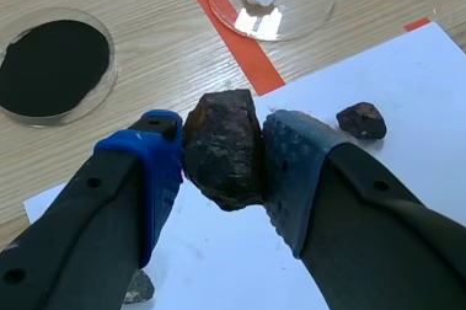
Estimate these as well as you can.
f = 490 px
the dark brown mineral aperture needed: 23 mm
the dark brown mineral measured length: 34 mm
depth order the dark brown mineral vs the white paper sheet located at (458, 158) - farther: the white paper sheet
